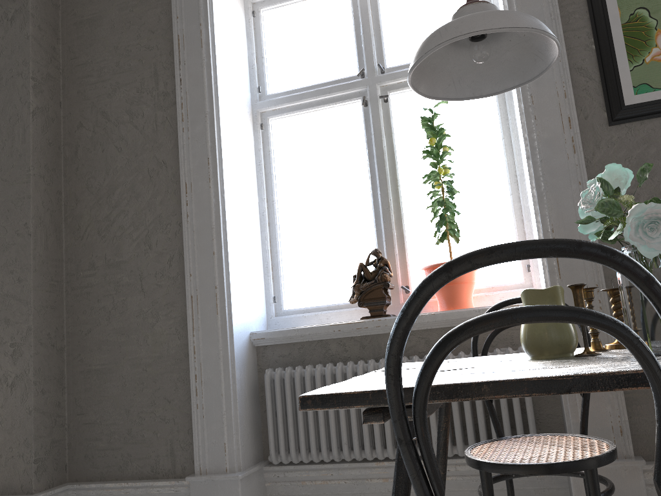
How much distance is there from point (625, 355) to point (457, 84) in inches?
33.0

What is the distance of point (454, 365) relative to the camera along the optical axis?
4.72 feet

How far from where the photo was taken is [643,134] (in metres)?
2.19

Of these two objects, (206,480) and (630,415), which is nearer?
(630,415)

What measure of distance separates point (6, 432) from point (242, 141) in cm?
173

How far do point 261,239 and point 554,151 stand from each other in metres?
1.51

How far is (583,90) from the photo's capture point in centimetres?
227

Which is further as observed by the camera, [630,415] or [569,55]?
[569,55]

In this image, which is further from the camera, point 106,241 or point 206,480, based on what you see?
point 106,241

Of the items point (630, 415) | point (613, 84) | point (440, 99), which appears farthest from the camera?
point (613, 84)

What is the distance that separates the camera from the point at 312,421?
2519mm

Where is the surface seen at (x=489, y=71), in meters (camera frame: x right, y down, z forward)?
(0.37, -0.49, 1.59)

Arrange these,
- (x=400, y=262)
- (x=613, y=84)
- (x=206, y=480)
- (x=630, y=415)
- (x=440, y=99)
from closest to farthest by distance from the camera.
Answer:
(x=440, y=99) → (x=630, y=415) → (x=613, y=84) → (x=206, y=480) → (x=400, y=262)

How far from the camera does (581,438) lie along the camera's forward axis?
71.1 inches

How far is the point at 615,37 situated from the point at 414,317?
2.00m

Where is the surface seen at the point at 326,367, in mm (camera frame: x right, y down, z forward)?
(-125, 530, 2530)

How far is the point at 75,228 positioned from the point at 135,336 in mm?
659

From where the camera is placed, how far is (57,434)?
2.68m

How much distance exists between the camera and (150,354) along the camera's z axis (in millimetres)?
2660

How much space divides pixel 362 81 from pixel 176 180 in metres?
1.06

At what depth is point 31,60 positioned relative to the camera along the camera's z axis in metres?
2.84

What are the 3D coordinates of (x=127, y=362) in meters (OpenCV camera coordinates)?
(-1.07, 0.54, 2.69)

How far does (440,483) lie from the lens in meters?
0.79
